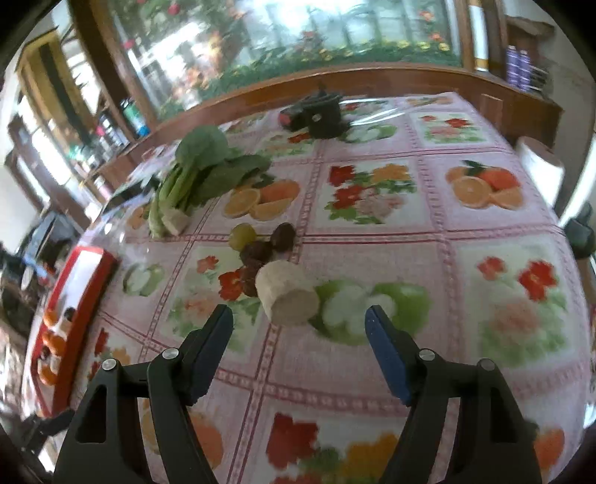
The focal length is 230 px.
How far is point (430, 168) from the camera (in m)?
0.20
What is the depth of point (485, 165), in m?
0.17
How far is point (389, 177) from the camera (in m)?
0.21
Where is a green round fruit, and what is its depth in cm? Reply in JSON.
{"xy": [242, 235], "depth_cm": 19.4}
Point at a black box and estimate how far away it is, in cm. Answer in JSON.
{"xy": [324, 115], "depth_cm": 27.0}
